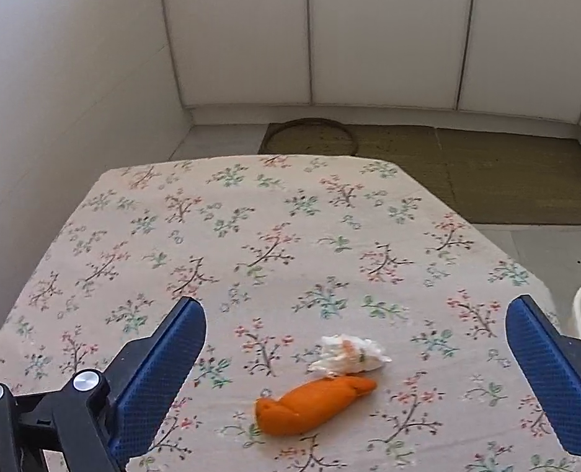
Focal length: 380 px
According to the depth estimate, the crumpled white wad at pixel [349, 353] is 29.6 centimeters from the camera.
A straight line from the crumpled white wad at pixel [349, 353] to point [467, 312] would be 12.7 centimeters long.
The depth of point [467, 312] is 33.2 centimeters.
